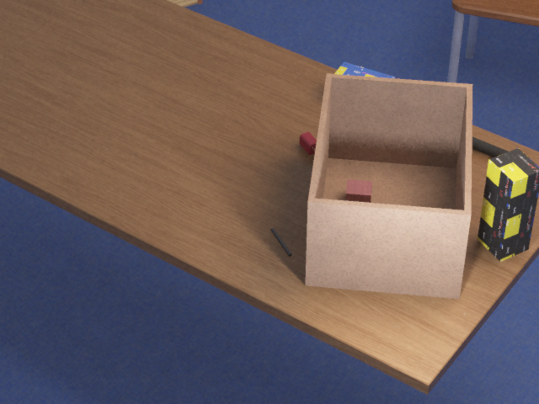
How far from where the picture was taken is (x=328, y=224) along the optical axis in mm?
2572

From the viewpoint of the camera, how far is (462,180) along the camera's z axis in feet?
8.751

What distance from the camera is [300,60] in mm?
3243

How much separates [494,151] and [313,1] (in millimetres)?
2034

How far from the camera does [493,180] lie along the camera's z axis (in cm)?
265.6

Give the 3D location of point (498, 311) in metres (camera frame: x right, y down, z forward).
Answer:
(0.626, 0.300, 3.751)

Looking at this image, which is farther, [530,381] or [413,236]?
[530,381]

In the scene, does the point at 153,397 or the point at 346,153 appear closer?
the point at 346,153

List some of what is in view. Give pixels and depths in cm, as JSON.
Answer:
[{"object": "plug", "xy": [308, 142], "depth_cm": 296.7}, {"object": "box", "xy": [509, 204], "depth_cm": 263.8}]

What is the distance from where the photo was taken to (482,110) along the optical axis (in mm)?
4412

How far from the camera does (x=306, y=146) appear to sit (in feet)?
9.767

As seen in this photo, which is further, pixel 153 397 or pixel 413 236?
pixel 153 397

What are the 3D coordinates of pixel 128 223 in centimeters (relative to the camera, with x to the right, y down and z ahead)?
(-28.9, 4.4, 281.9)

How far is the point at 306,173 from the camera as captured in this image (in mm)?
2937

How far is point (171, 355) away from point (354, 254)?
1.137m

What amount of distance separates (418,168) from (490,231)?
10.97 inches

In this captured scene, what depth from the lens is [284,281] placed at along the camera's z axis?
269.6cm

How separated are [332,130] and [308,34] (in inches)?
73.04
